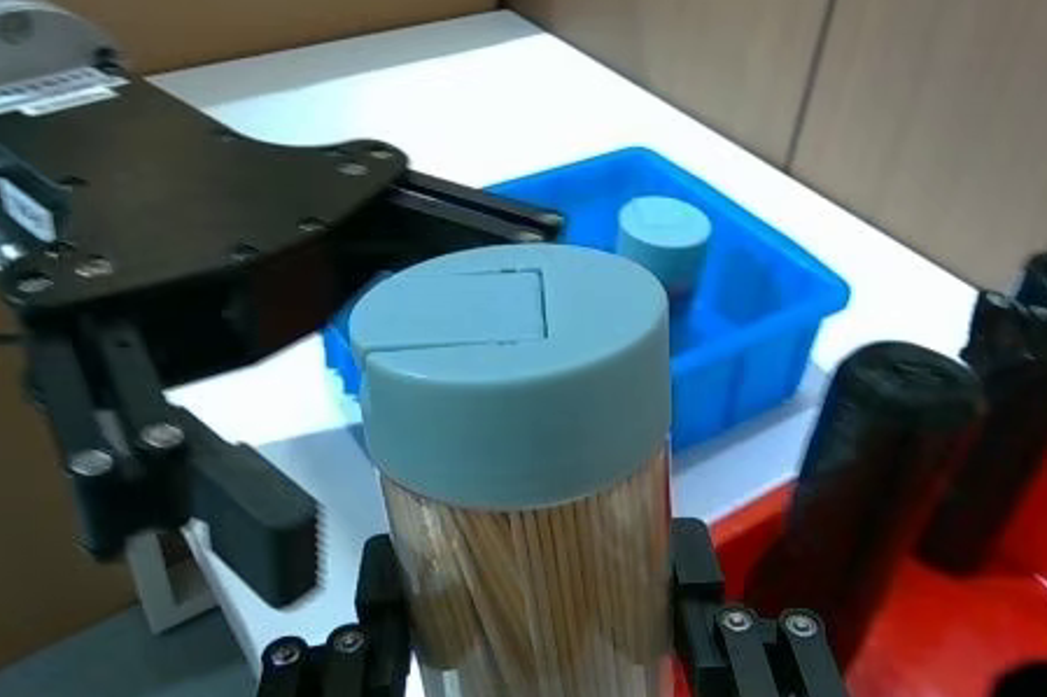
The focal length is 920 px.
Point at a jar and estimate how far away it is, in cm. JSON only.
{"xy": [511, 360], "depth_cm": 12.0}
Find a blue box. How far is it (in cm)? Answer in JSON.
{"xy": [740, 378], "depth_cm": 45.8}
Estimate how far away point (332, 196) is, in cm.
18.7
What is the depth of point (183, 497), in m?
0.139
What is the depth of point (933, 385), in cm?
27.2
